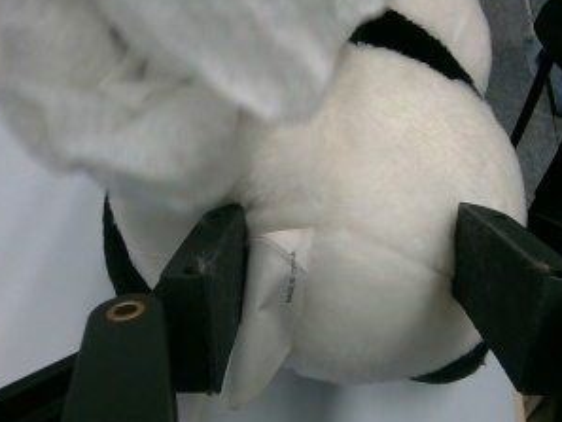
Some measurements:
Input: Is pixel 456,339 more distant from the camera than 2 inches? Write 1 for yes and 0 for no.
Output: 1
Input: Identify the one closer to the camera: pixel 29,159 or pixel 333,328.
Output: Pixel 333,328.
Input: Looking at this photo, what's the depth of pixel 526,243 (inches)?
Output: 3.0 inches.
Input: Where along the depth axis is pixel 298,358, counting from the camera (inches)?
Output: 4.0 inches.
